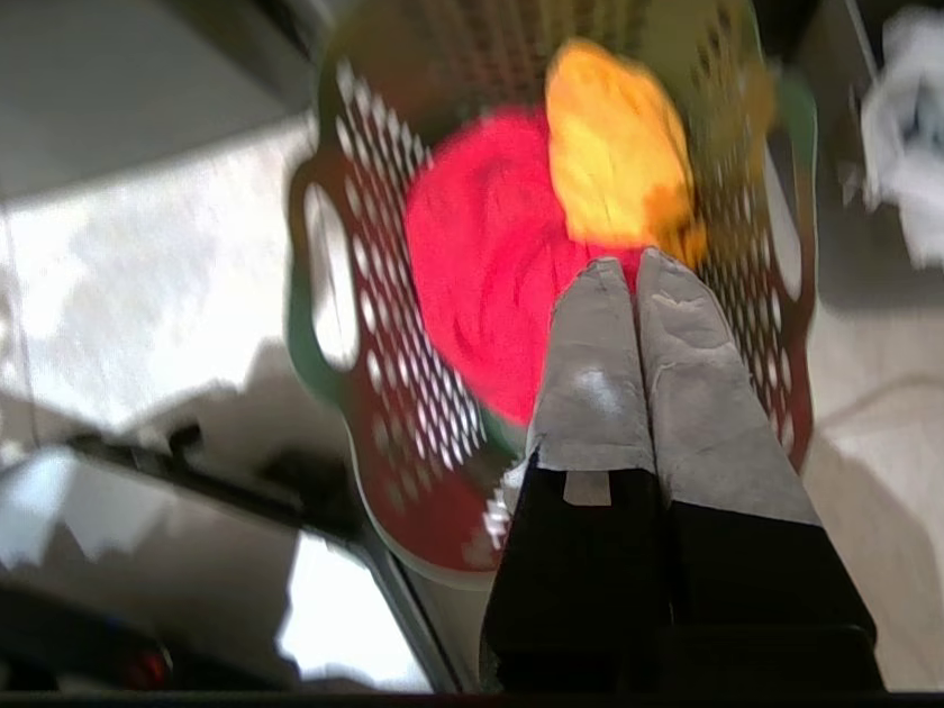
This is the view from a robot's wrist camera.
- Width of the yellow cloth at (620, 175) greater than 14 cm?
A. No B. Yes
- A
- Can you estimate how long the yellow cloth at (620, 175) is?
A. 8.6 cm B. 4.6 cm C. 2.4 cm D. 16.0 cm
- D
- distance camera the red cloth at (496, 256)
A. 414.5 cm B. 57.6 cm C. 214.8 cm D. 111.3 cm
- B
